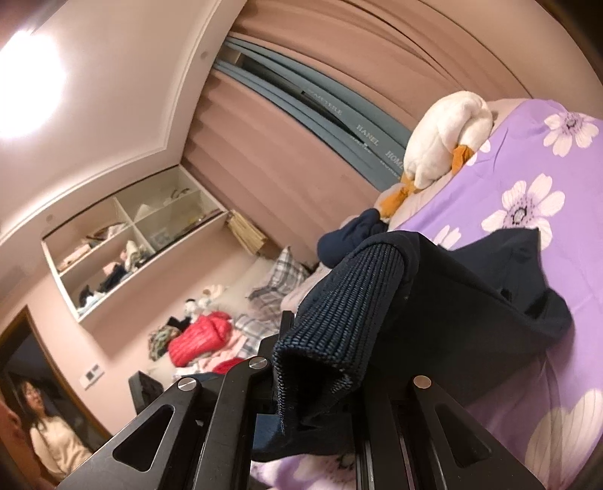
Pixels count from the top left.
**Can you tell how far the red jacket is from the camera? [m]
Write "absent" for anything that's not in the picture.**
1.12 m

